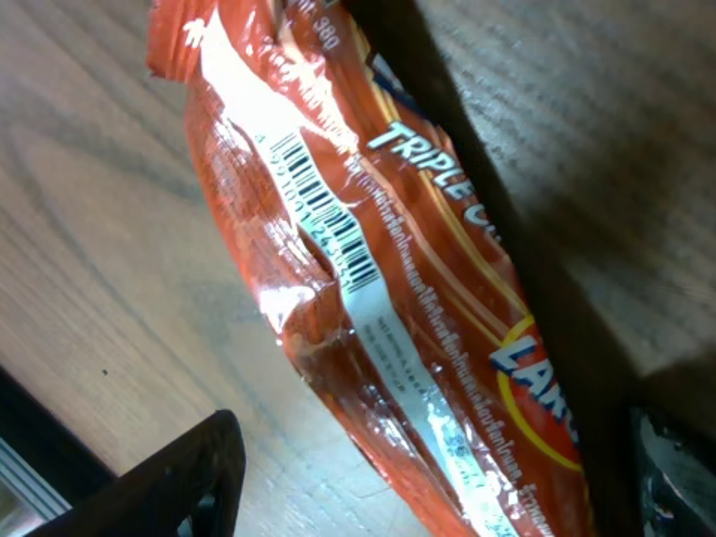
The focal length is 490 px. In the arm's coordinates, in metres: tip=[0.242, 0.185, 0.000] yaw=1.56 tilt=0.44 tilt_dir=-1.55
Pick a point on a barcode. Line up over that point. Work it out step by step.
Barcode: pixel (330, 224)
Where the gripper would land: (422, 444)
Gap right in the image ≈ -0.018 m
Gap up in the image ≈ 0.043 m
Image right, in the arm's axes = (cos(yaw), sin(yaw)) = (cos(1.56), sin(1.56)) = (0.011, 1.000)
Image up, in the arm's axes = (-sin(yaw), cos(yaw)) = (-1.000, 0.011)
Move = gap right × image right + gap up × image up = -0.018 × (0.011, 1.000) + 0.043 × (-1.000, 0.011) = (-0.043, -0.018) m
Target = tip + move = (0.242, 0.185) + (-0.043, -0.018) = (0.199, 0.167) m
Length of the move = √((-0.043)² + (-0.018)²) = 0.047 m
Lined up before moving (within 0.02 m)? 0.047 ≥ 0.02, so no
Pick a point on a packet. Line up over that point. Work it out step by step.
Packet: pixel (360, 233)
Where the gripper would land: (422, 444)
Gap right in the image ≈ -0.012 m
Gap up in the image ≈ 0.042 m
Image right, in the arm's axes = (cos(yaw), sin(yaw)) = (cos(1.56), sin(1.56)) = (0.011, 1.000)
Image up, in the arm's axes = (-sin(yaw), cos(yaw)) = (-1.000, 0.011)
Move = gap right × image right + gap up × image up = -0.012 × (0.011, 1.000) + 0.042 × (-1.000, 0.011) = (-0.042, -0.012) m
Target = tip + move = (0.242, 0.185) + (-0.042, -0.012) = (0.200, 0.173) m
Length of the move = √((-0.042)² + (-0.012)²) = 0.044 m
Lined up before moving (within 0.02 m)? 0.044 ≥ 0.02, so no
